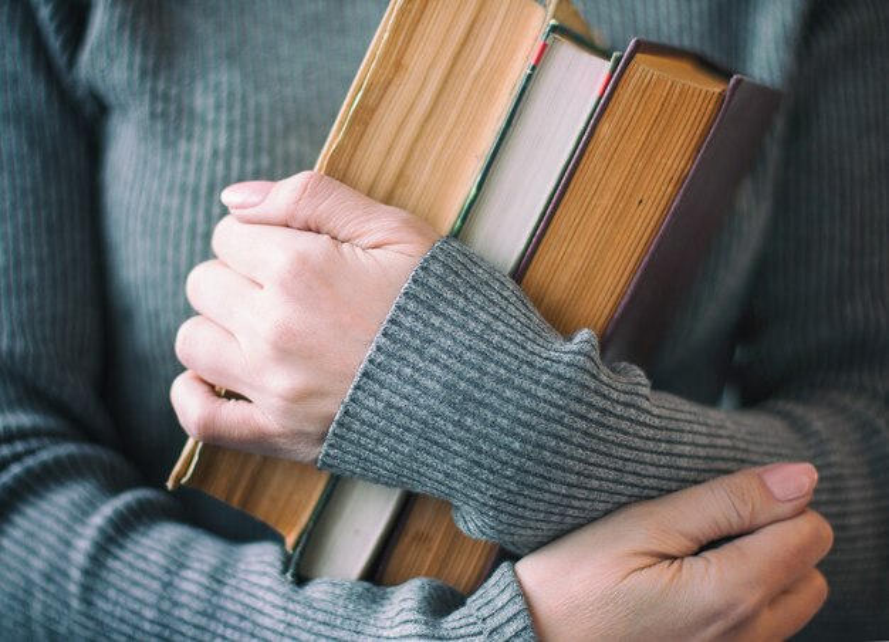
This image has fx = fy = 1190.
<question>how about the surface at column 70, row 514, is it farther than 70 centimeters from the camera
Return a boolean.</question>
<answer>False</answer>
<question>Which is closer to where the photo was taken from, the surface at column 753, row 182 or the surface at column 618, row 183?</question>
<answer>From the camera's viewpoint, the closer of the surface at column 753, row 182 and the surface at column 618, row 183 is the surface at column 618, row 183.</answer>
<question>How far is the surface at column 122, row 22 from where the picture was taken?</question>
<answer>Seen from the camera, the surface at column 122, row 22 lies at a depth of 45.0 centimeters.</answer>
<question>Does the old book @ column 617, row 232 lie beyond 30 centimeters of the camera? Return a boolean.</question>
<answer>True</answer>
